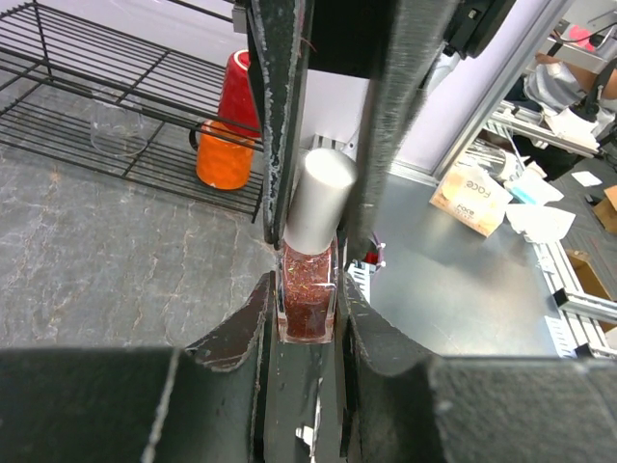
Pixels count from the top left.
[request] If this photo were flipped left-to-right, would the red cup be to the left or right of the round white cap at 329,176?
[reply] right
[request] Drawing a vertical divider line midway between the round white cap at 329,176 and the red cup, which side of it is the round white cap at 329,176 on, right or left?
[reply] right
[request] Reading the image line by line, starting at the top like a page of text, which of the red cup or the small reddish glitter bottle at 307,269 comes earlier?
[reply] the red cup
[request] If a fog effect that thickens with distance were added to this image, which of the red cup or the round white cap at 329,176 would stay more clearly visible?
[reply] the round white cap
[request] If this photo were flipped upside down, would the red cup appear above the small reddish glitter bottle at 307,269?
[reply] no
